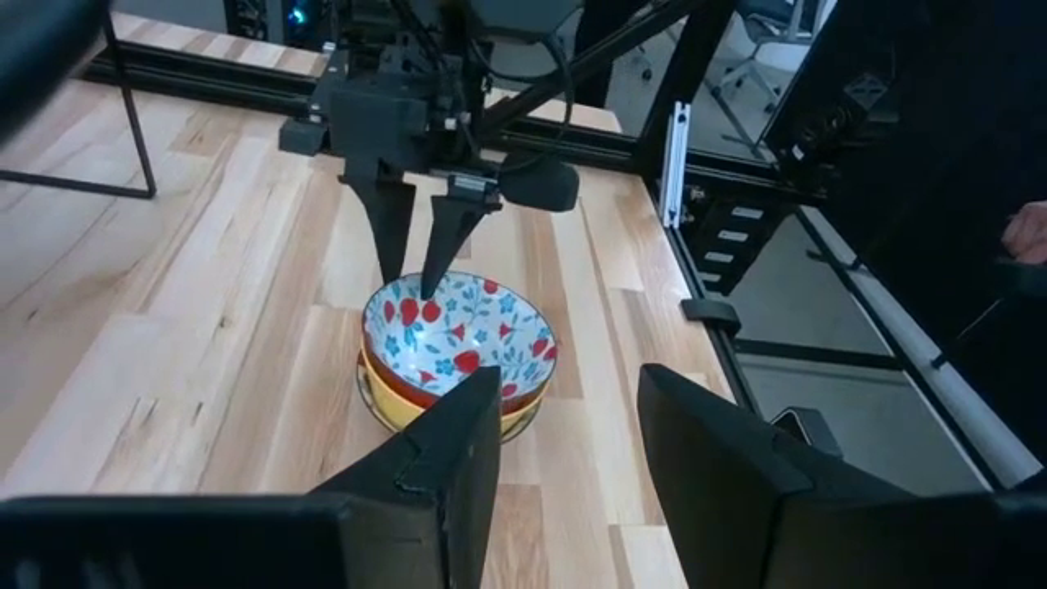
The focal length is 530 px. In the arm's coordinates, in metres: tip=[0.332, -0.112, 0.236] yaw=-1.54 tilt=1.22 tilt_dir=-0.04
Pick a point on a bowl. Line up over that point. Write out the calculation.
Bowl: pixel (467, 329)
Going straight down, the gripper lands: below the picture
Gap right in the picture ≈ -0.020 m
Gap up in the picture ≈ 0.203 m
Picture right, in the arm's axes = (cos(yaw), sin(yaw)) = (cos(-1.54), sin(-1.54)) = (0.031, -1.000)
Picture up, in the arm's axes = (-sin(yaw), cos(yaw)) = (1.000, 0.031)
Move = gap right × picture right + gap up × picture up = -0.020 × (0.031, -1.000) + 0.203 × (1.000, 0.031) = (0.202, 0.026) m
New position = tip + move = (0.332, -0.112) + (0.202, 0.026) = (0.534, -0.086) m
Length of the move = √(0.202² + 0.026²) = 0.204 m
Lined up to begin with (within 0.02 m)? 0.204 ≥ 0.02, so no
